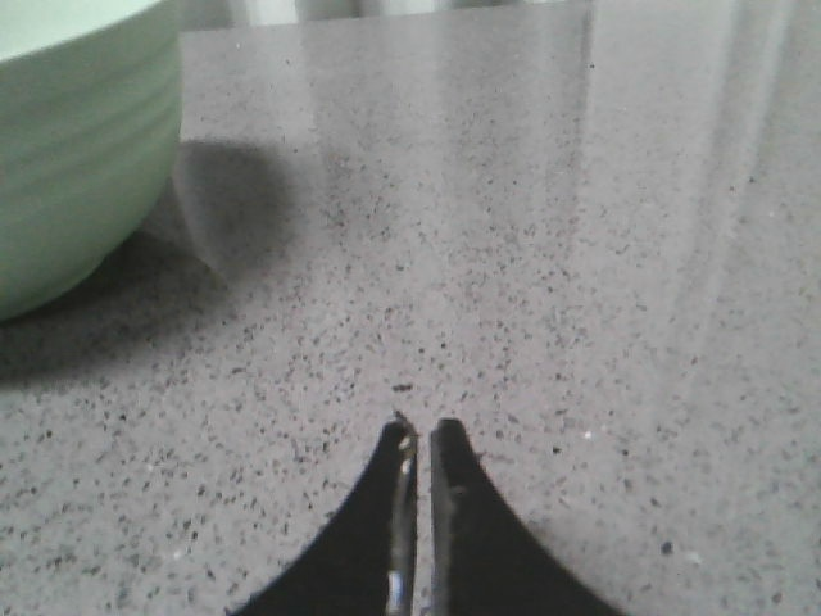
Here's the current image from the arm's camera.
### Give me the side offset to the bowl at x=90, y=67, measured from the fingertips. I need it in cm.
left 9.1 centimetres

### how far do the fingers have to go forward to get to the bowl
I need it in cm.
9.2 centimetres

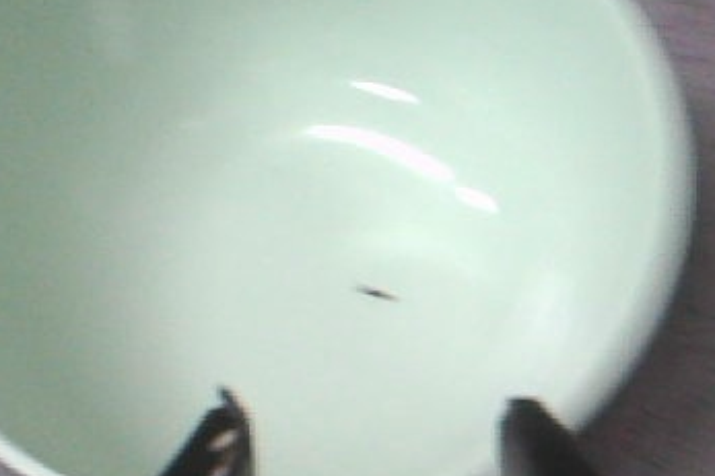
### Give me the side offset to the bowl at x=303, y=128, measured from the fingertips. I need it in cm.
left 1.8 centimetres

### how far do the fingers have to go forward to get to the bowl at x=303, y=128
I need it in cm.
22.8 centimetres

